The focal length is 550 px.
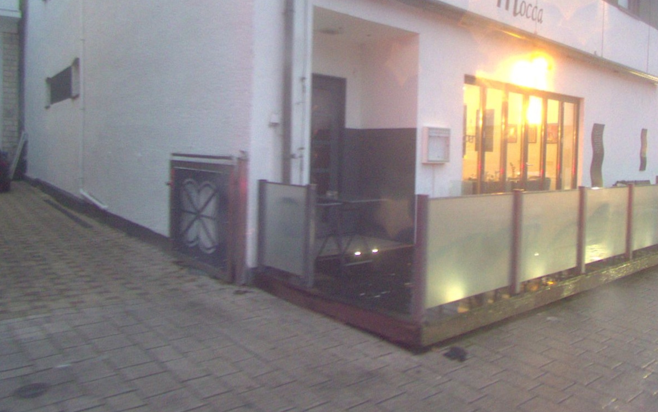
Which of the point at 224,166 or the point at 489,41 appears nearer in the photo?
the point at 224,166

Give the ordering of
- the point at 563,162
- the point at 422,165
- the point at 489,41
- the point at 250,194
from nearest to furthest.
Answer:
the point at 250,194
the point at 422,165
the point at 489,41
the point at 563,162

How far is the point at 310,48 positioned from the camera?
7284 mm

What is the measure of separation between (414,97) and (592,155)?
228 inches

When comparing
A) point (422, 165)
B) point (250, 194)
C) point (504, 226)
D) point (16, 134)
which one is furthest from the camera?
point (16, 134)

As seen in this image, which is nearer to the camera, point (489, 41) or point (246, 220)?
point (246, 220)

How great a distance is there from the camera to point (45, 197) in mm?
15208

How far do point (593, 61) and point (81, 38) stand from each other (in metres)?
11.0

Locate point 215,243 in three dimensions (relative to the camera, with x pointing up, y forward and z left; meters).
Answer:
(-0.41, 6.36, 1.31)

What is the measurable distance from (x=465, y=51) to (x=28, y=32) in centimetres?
1883

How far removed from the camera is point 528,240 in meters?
5.17

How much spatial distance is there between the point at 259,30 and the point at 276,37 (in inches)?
9.4

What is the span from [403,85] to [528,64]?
10.0 ft

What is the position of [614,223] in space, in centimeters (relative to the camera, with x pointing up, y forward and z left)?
(-19, 657, -342)

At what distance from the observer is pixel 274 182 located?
578cm

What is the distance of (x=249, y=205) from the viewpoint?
18.5ft

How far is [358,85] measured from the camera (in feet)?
26.3

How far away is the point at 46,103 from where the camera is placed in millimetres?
17230

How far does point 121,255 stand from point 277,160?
2992 millimetres

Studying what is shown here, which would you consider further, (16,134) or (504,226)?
(16,134)

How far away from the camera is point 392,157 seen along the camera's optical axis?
25.3ft

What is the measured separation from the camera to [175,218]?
22.9 feet

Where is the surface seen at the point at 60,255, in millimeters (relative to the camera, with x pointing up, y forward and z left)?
(-612, 7164, 3474)
